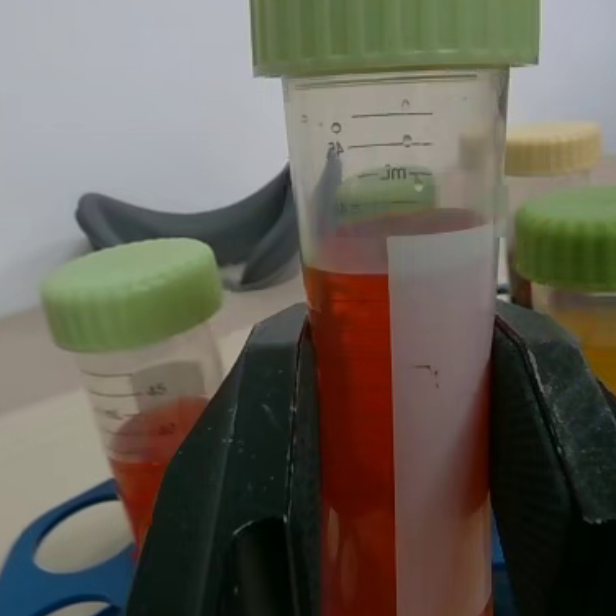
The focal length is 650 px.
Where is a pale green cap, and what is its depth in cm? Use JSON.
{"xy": [123, 297], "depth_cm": 12.6}
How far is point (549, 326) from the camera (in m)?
0.082
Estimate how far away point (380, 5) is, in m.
0.062
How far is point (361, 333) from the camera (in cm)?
7.5
